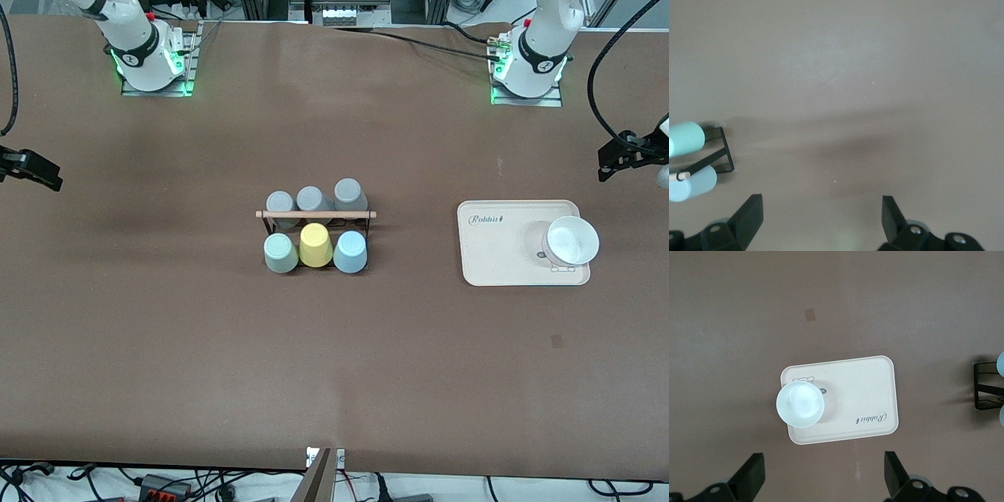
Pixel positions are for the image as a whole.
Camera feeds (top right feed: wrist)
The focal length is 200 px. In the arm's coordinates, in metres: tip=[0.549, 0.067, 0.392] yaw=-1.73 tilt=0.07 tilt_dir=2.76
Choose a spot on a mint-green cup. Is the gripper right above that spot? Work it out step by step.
Mint-green cup: pixel (686, 138)
Going straight down, the gripper lands at: (834, 121)
Offset right in the image ~ -0.316 m
Offset up in the image ~ -0.014 m
Image right, in the arm's axes = (cos(yaw), sin(yaw)) = (cos(-1.73), sin(-1.73)) = (-0.159, -0.987)
Image up, in the arm's axes = (-sin(yaw), cos(yaw)) = (0.987, -0.159)
Move = offset right * image right + offset up * image up = -0.316 * (-0.159, -0.987) + (-0.014) * (0.987, -0.159) = (0.036, 0.314) m
New position = tip + move = (0.549, 0.067) + (0.036, 0.314) = (0.585, 0.381) m
Distance to move = sqrt(0.036**2 + 0.314**2) = 0.316 m
Lined up (within 0.02 m)? 0.316 >= 0.02, so no
